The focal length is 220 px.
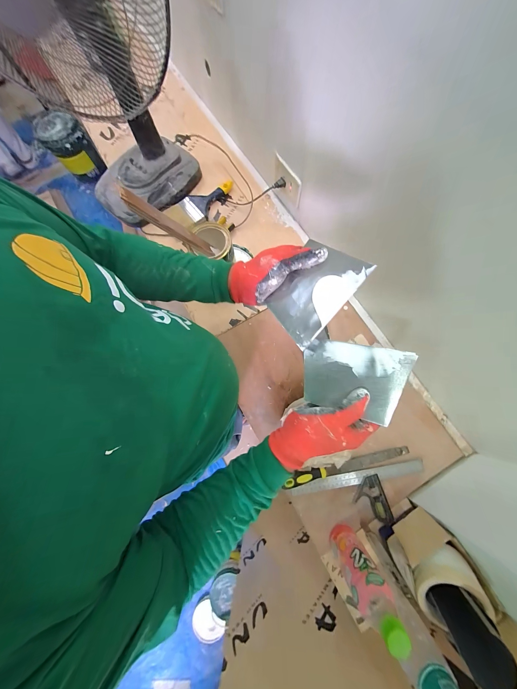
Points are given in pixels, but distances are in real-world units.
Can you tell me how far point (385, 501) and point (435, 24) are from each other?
105.7cm

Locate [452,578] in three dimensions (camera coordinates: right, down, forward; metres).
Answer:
(0.305, 0.368, 0.343)

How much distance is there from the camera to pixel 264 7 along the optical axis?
45.1cm

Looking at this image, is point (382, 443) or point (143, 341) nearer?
point (143, 341)

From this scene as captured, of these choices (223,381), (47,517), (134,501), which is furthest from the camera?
(223,381)

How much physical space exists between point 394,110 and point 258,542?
5.377ft

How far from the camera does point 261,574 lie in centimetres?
76.7

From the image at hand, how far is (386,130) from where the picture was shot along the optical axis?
72.7 centimetres

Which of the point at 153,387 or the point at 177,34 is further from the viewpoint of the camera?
the point at 177,34

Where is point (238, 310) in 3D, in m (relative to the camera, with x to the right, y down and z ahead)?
(-0.057, -0.096, 0.613)

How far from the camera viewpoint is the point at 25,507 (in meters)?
0.127

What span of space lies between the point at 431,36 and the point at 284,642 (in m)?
1.472

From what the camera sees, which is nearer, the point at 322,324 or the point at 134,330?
the point at 134,330

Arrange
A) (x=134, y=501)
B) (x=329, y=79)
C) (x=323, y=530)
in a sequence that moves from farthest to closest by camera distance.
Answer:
1. (x=329, y=79)
2. (x=323, y=530)
3. (x=134, y=501)

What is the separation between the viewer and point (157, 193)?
0.678m

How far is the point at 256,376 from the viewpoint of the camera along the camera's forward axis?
0.569 m

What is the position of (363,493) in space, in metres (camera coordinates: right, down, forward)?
(0.237, 0.336, 0.491)

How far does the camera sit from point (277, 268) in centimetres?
29.7

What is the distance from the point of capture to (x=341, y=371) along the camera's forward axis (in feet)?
1.034

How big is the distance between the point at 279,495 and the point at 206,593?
622mm

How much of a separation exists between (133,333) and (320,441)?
25.7 cm

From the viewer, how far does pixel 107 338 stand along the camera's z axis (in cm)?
20.3

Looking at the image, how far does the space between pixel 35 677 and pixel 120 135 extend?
1.227 m
